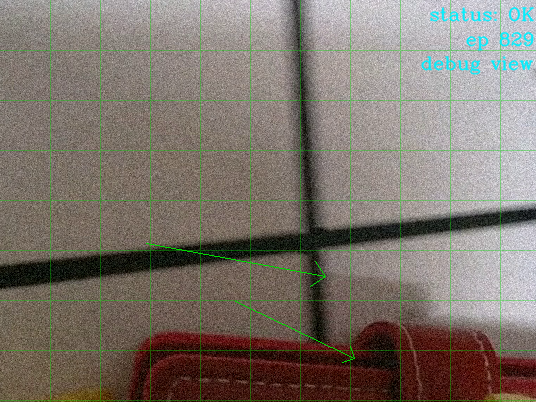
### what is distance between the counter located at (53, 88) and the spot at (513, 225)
~97 millimeters.

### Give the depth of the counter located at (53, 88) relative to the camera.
~92 millimeters.

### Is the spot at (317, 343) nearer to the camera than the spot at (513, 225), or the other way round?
The spot at (317, 343).

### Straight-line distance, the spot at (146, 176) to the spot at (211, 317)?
~28 millimeters.

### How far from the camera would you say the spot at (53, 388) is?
~93 millimeters.

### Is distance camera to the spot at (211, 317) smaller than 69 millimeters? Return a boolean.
False

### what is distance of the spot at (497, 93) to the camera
~120 millimeters.

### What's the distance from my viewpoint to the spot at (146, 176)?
~97 millimeters.

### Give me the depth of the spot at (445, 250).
~117 millimeters.

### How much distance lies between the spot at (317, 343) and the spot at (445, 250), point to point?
~36 millimeters.

